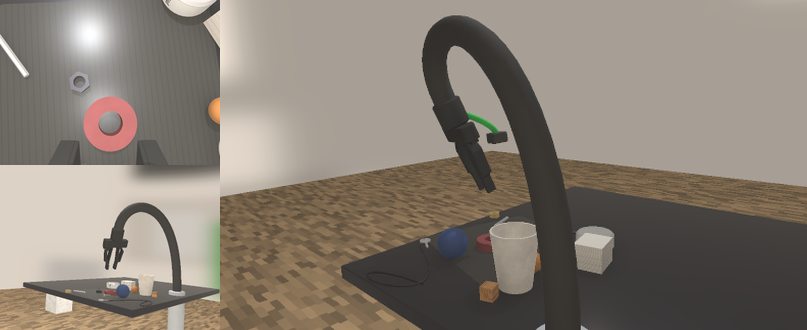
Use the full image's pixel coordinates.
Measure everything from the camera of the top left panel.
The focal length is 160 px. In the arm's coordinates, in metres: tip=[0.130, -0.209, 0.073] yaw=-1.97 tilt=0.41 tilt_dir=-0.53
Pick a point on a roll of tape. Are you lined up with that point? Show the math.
Roll of tape: pixel (116, 136)
Where the gripper would land: (102, 123)
Offset right in the image: about 0.017 m
Offset up in the image: about -0.015 m
Image right, in the arm's axes = (cos(yaw), sin(yaw)) = (cos(-1.97), sin(-1.97)) = (-0.389, -0.921)
Image up, in the arm's axes = (-sin(yaw), cos(yaw)) = (0.921, -0.389)
Move = offset right * image right + offset up * image up = 0.017 * (-0.389, -0.921) + (-0.015) * (0.921, -0.389) = (-0.020, -0.010) m
Target = tip + move = (0.130, -0.209) + (-0.020, -0.010) = (0.110, -0.219) m
Distance to move = sqrt((-0.020)^2 + (-0.010)^2) = 0.022 m
Lined up (within 0.02 m)? 0.022 >= 0.02, so no
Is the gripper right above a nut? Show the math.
Nut: pixel (75, 77)
Where the gripper would land: (102, 123)
Offset right in the image: about -0.039 m
Offset up in the image: about 0.063 m
Image right, in the arm's axes = (cos(yaw), sin(yaw)) = (cos(-1.97), sin(-1.97)) = (-0.389, -0.921)
Image up, in the arm's axes = (-sin(yaw), cos(yaw)) = (0.921, -0.389)
Move = offset right * image right + offset up * image up = -0.039 * (-0.389, -0.921) + 0.063 * (0.921, -0.389) = (0.073, 0.011) m
Target = tip + move = (0.130, -0.209) + (0.073, 0.011) = (0.203, -0.198) m
Distance to move = sqrt(0.073^2 + 0.011^2) = 0.074 m
Lined up (within 0.02 m)? 0.074 >= 0.02, so no
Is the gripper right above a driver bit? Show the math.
Driver bit: pixel (13, 58)
Where the gripper would land: (102, 123)
Offset right in the image: about -0.125 m
Offset up in the image: about 0.091 m
Image right, in the arm's axes = (cos(yaw), sin(yaw)) = (cos(-1.97), sin(-1.97)) = (-0.389, -0.921)
Image up, in the arm's axes = (-sin(yaw), cos(yaw)) = (0.921, -0.389)
Move = offset right * image right + offset up * image up = -0.125 * (-0.389, -0.921) + 0.091 * (0.921, -0.389) = (0.132, 0.080) m
Target = tip + move = (0.130, -0.209) + (0.132, 0.080) = (0.262, -0.129) m
Distance to move = sqrt(0.132^2 + 0.080^2) = 0.154 m
Lined up (within 0.02 m)? 0.154 >= 0.02, so no
